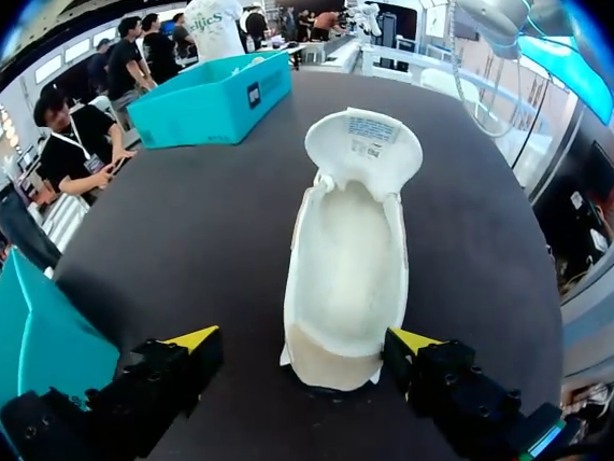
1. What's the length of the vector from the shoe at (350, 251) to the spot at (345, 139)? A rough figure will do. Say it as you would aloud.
Three inches
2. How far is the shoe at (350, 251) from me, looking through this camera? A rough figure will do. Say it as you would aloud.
Seven inches
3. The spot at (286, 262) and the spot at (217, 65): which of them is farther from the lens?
The spot at (217, 65)
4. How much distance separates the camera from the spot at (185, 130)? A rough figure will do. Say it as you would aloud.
Sixteen inches
